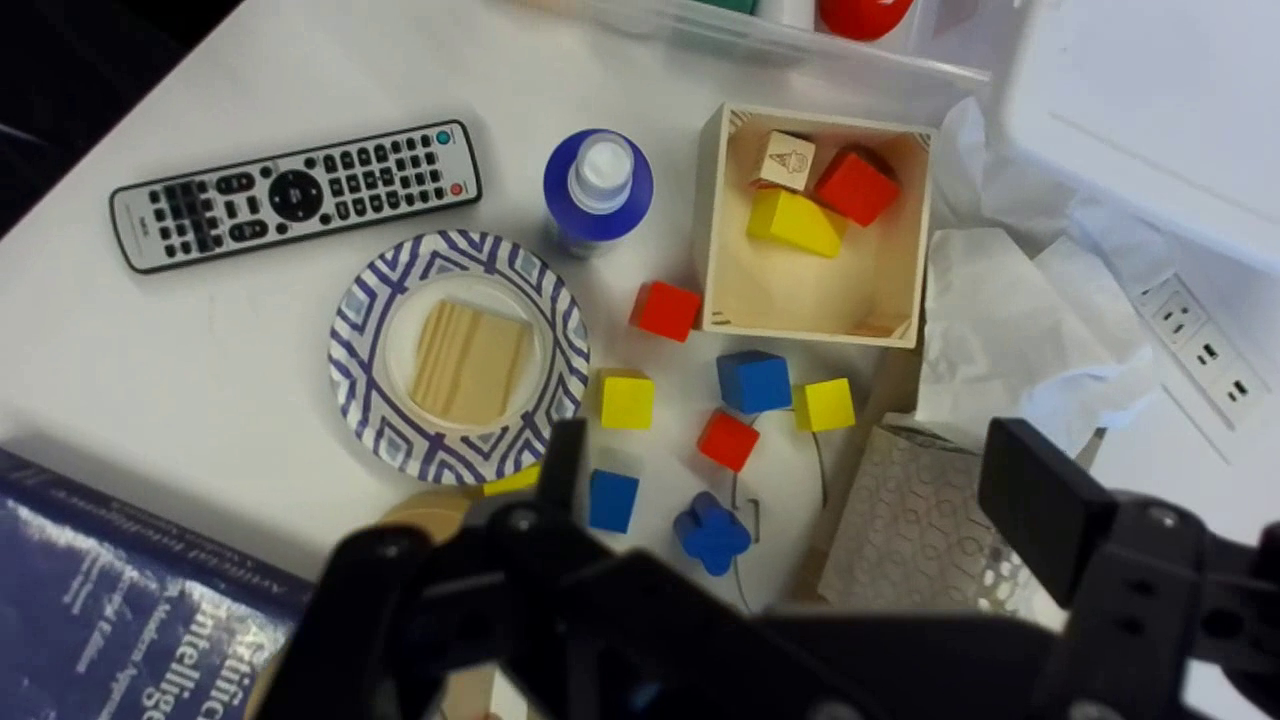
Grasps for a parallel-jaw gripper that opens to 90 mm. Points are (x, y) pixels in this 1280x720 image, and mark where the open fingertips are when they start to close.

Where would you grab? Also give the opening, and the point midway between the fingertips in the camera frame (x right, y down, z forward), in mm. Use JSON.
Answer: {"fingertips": [[581, 396], [662, 395]], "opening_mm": 52, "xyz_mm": [-16, 21, 471]}

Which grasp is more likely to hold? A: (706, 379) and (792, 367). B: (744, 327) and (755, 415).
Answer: A

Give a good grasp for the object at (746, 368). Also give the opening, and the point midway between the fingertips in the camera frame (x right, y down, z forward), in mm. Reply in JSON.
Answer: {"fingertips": [[705, 389], [796, 380]], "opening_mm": 60, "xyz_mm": [67, 15, 470]}

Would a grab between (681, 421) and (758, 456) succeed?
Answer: Yes

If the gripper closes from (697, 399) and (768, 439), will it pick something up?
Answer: No

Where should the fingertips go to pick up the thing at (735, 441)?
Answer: [[692, 414], [753, 458]]

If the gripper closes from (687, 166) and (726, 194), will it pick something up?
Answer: Yes

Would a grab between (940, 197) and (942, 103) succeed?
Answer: No

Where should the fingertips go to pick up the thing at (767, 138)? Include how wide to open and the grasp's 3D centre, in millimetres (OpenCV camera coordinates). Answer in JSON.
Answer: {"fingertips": [[754, 99], [754, 196]], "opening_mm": 60, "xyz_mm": [68, -135, 462]}

